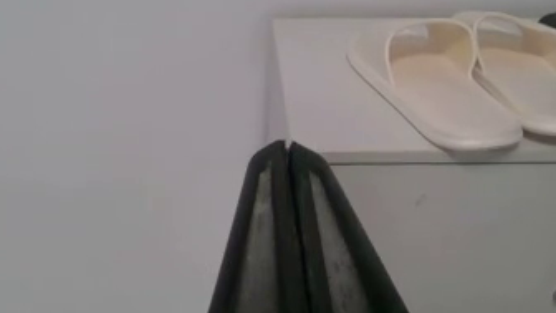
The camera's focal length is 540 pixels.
what's the real distance the point at (x=525, y=274) to the cabinet at pixel (x=442, y=226)
(Unit: millimetres) Roughly is fine. Say it as you would aloud. Eighty-one millimetres.
Tell me the distance from the camera to the point at (x=525, y=274). (Unit: millimetres) Roughly is fine. Say it as you would aloud. Three hundred fifty-nine millimetres.
How much farther off is the point at (x=234, y=173) than the point at (x=475, y=197) (millimetres)? Roughly is fine. Say it as you would aloud. Two hundred forty-one millimetres.
From where this photo was taken, how far away is the cabinet at pixel (x=442, y=226) (millimetres)? Roughly is fine. Say it as you would aloud. Three hundred twenty-six millimetres.
Using depth, how far is the point at (x=475, y=197) from the point at (x=234, y=173) (millimetres)? Roughly is fine. Say it as you would aloud. Two hundred ninety millimetres.
